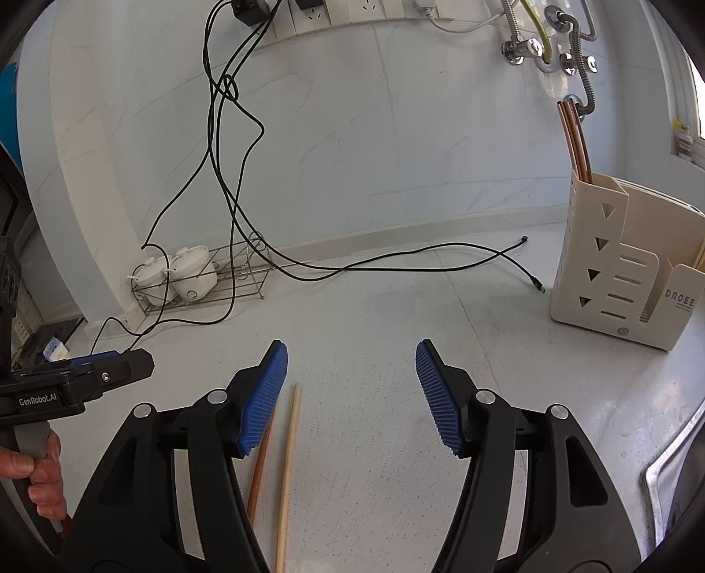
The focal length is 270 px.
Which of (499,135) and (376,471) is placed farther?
(499,135)

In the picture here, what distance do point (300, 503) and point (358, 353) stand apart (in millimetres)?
185

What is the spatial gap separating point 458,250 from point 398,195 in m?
0.14

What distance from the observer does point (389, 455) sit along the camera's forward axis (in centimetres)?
20.0

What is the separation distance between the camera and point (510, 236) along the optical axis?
0.45 meters

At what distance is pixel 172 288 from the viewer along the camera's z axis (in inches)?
17.73

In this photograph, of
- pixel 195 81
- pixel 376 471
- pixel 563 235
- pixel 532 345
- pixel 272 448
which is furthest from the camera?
pixel 563 235

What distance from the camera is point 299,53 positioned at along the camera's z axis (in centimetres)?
31.6

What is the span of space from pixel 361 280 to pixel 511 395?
0.29 meters

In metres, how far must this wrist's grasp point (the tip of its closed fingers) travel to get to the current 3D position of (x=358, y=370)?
0.17

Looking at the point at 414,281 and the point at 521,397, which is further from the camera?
the point at 414,281

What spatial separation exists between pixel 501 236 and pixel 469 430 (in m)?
0.49

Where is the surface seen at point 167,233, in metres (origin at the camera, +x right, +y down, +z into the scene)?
(-0.408, -0.102, 0.496)

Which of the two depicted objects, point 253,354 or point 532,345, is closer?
point 532,345

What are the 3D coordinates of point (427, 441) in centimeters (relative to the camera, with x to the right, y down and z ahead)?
(6.8, 14.4, 20.2)

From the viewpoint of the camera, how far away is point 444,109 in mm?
368

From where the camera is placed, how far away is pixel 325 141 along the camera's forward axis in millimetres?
408

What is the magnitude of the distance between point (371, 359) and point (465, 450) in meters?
0.24

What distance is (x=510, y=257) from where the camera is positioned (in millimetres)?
398

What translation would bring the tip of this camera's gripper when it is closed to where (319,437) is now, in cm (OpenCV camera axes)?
(-3.1, 11.6, 9.9)

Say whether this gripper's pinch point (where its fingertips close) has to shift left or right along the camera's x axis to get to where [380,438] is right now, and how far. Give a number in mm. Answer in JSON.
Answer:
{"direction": "right", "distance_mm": 26}

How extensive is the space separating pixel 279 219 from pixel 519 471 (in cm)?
51.2

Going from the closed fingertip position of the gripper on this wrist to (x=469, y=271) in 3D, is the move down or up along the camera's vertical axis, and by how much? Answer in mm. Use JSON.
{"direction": "up", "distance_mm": 49}

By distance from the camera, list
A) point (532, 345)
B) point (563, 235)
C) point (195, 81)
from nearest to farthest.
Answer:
1. point (532, 345)
2. point (195, 81)
3. point (563, 235)

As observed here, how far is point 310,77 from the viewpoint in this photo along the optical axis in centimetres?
34.4

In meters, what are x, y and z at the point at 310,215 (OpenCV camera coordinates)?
(-0.073, -0.117, 0.482)

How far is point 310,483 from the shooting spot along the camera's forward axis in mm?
187
